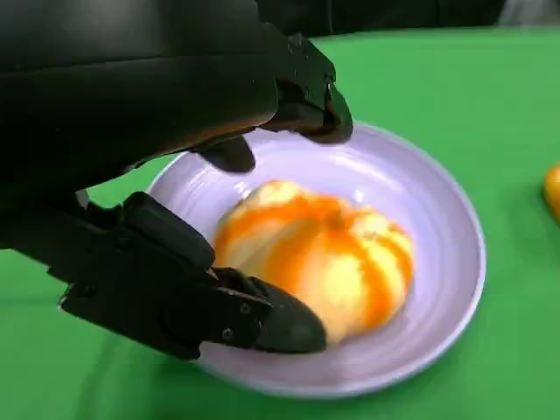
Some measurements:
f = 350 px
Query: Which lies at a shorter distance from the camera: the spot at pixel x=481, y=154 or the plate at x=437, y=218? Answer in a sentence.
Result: The plate at x=437, y=218 is closer.
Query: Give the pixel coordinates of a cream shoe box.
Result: I can't spot any cream shoe box.
